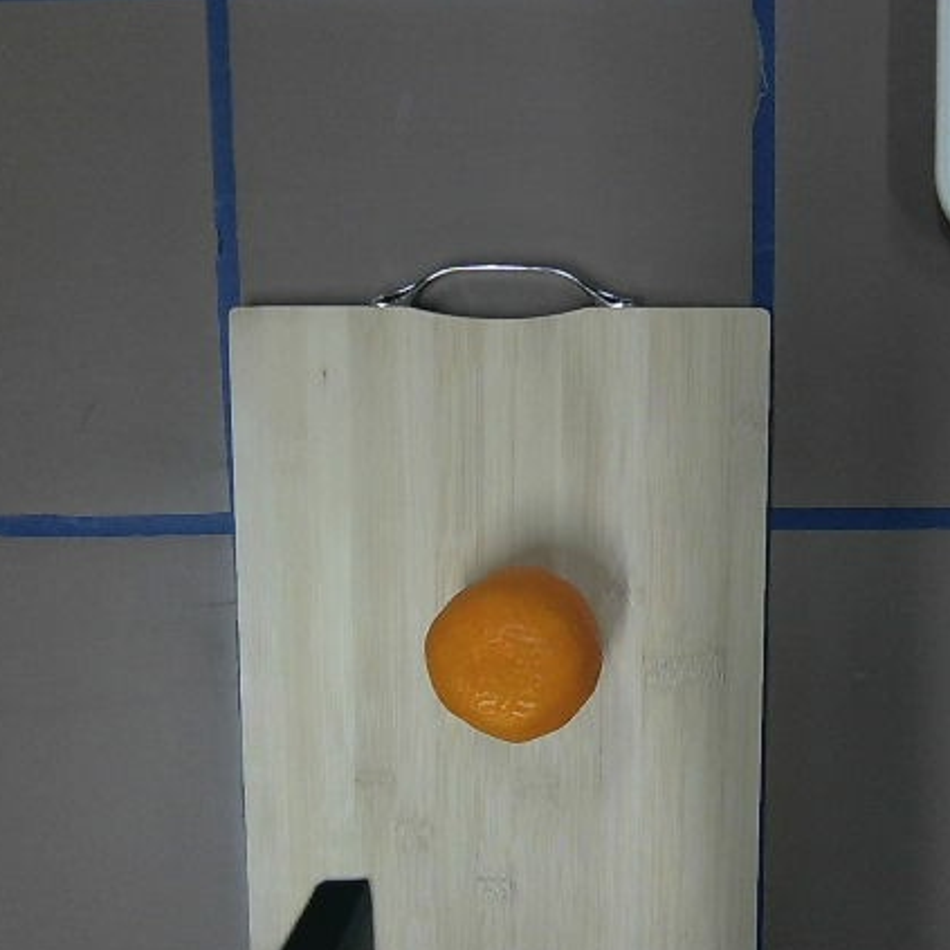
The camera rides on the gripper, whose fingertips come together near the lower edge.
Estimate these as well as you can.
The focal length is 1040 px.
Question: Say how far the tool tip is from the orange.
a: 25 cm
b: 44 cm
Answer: a: 25 cm

